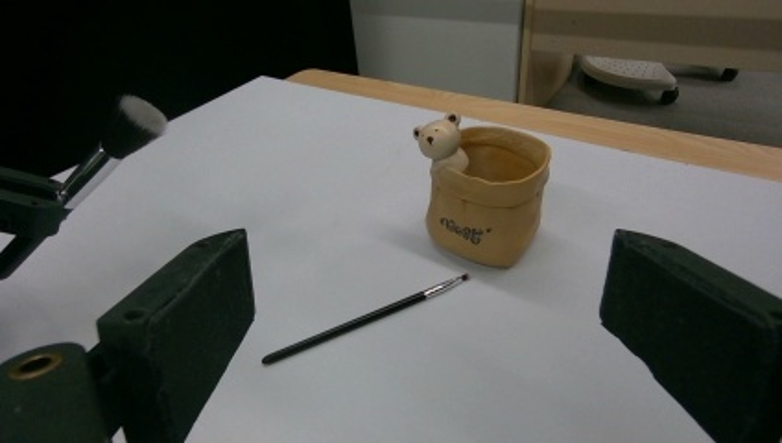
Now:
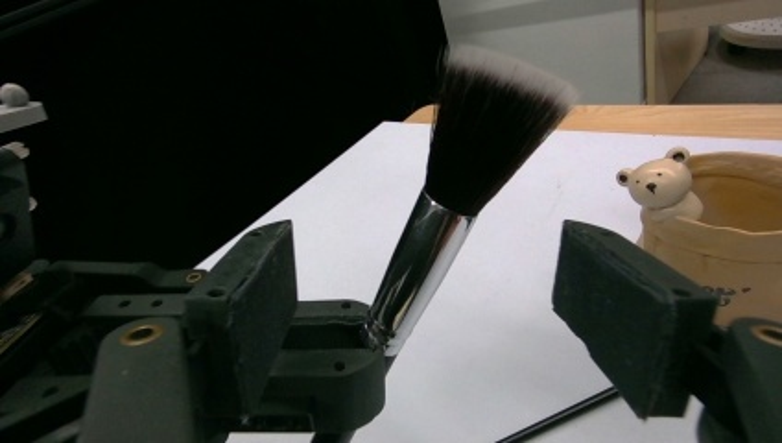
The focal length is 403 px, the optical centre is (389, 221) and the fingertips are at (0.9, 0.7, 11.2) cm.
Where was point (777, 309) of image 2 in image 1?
[509, 247]
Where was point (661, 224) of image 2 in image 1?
[439, 174]
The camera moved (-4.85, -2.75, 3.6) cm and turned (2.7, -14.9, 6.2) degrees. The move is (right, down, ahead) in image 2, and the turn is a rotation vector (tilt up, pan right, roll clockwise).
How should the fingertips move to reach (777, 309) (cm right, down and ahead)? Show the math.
In image 1: (509, 247)
Lens distortion: small
With the camera's turn undone = (509, 247) rotated by (-2.7, 14.9, -6.2) degrees = (640, 250)
Parallax in x = 640 − 777 = -137 px
Pixels from centre = 640 − 389 = 251 px
Depth = (focal length × move right − pixels from centre × move ahead) ÷ parallax = (403 × (-4.85) − 251 × 3.6) ÷ (-137) = (-1954.55 − 903.6) ÷ (-137) = -2858.15 ÷ (-137) = 20.9 cm
Right of the camera ≈ 20.3 cm
Down from the camera ≈ 4.6 cm
From the fingertips = (right, down, depth) − fingertips = (20.3, 4.6, 20.9) − (0.9, 0.7, 11.2) = (19.4, 3.9, 9.7) cm
Between the fingers? no
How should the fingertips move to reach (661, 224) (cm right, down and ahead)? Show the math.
In image 1: (439, 174)
Lens distortion: small
With the camera's turn undone = (439, 174) rotated by (-2.7, 14.9, -6.2) degrees = (546, 179)
Parallax in x = 546 − 661 = -115 px
Pixels from centre = 546 − 389 = 157 px
Depth = (focal length × move right − pixels from centre × move ahead) ÷ parallax = (403 × (-4.85) − 157 × 3.6) ÷ (-115) = (-1954.55 − 565.2) ÷ (-115) = -2519.75 ÷ (-115) = 21.9 cm
Right of the camera = (x − centre x) × depth ÷ focal length = (661 − 389) × 21.9 ÷ 403 = 14.8 cm
Down from the camera = (y − centre y) × depth ÷ focal length = (224 − 221) × 21.9 ÷ 403 = 0.2 cm
From the fingertips = (right, down, depth) − fingertips = (14.8, 0.2, 21.9) − (0.9, 0.7, 11.2) = (13.9, -0.5, 10.7) cm
Between the fingers? no
